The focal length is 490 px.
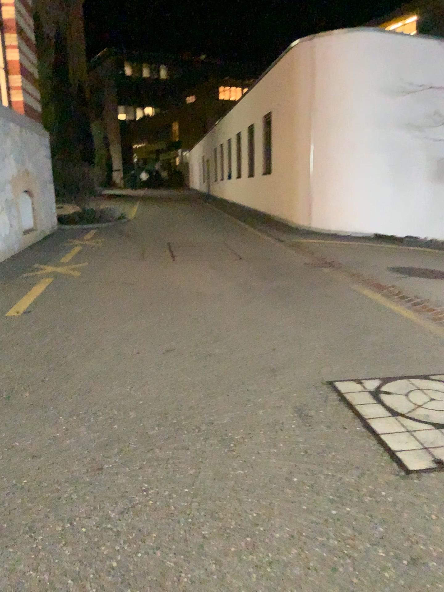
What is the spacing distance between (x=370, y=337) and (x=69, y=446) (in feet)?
8.83

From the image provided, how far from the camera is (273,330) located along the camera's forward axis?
4395 mm

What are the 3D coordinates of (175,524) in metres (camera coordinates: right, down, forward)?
(-0.19, 0.97, 2.01)

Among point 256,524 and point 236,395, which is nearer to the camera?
point 256,524

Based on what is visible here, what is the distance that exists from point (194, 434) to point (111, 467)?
0.50m

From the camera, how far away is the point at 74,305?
4.96 metres

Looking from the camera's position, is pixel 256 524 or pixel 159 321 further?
pixel 159 321

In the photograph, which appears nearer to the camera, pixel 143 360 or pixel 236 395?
pixel 236 395

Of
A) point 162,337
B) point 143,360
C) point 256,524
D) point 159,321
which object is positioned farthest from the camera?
point 159,321

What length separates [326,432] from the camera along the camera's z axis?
107 inches

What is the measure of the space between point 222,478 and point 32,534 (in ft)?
2.75

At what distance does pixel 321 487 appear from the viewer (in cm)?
224

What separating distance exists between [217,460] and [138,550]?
2.19ft

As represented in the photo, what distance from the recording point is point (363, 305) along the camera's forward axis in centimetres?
494

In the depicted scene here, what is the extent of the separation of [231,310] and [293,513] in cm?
288

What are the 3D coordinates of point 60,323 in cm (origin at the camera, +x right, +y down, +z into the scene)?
(-149, 32, 452)

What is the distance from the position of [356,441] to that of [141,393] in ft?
4.52

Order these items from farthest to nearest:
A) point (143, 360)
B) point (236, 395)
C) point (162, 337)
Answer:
point (162, 337) → point (143, 360) → point (236, 395)

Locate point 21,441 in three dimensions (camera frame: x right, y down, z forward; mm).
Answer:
(-1071, 814, 2619)

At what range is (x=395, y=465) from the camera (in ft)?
7.89

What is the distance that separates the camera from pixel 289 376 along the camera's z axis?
348 cm

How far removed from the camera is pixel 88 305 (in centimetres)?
495

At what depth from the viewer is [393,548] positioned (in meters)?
1.89
